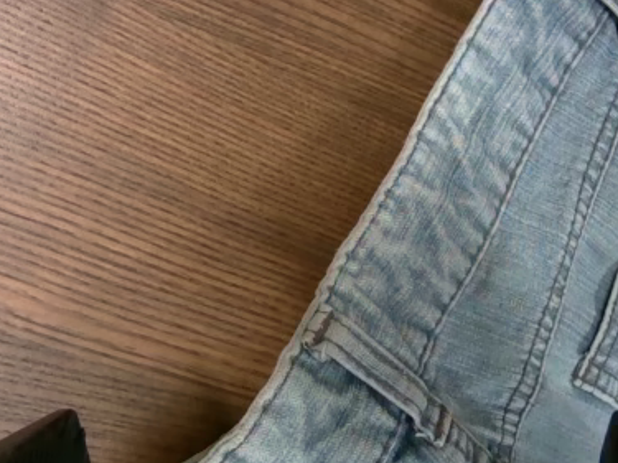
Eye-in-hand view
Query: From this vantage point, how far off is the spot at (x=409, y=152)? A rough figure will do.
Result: Approx. 171 mm.
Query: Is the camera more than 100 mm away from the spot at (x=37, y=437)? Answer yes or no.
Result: No.
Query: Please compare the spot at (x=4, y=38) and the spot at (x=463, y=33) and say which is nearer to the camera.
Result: The spot at (x=4, y=38).
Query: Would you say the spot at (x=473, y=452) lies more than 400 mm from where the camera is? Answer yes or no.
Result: No.
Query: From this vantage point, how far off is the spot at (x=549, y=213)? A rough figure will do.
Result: Approx. 191 mm.
